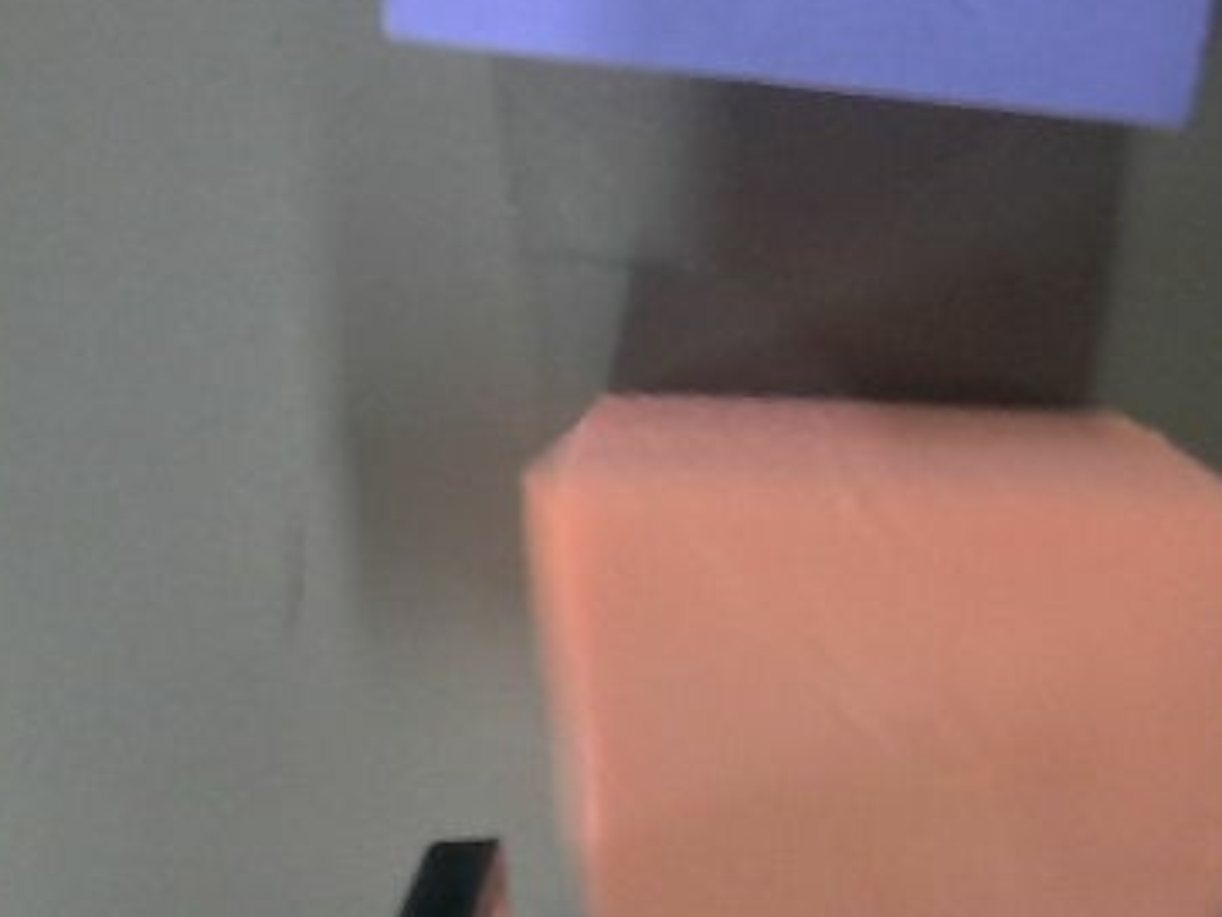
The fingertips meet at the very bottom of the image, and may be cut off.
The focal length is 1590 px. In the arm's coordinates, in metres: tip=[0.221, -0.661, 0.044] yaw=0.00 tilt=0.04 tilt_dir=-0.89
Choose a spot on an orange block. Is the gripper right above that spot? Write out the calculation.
Orange block: pixel (887, 843)
Spot straight below the gripper: (858, 900)
Offset right in the picture ≈ 0.001 m
Offset up in the picture ≈ 0.016 m
Picture right, in the arm's axes = (cos(yaw), sin(yaw)) = (cos(0.00), sin(0.00)) = (1.000, 0.000)
Picture up, in the arm's axes = (-sin(yaw), cos(yaw)) = (0.000, 1.000)
Move = offset right × picture right + offset up × picture up = 0.001 × (1.000, 0.000) + 0.016 × (0.000, 1.000) = (0.001, 0.016) m
Target = tip + move = (0.221, -0.661) + (0.001, 0.016) = (0.222, -0.645) m
Length of the move = √(0.001² + 0.016²) = 0.016 m
Lined up (within 0.02 m)? 0.016 < 0.02, so yes
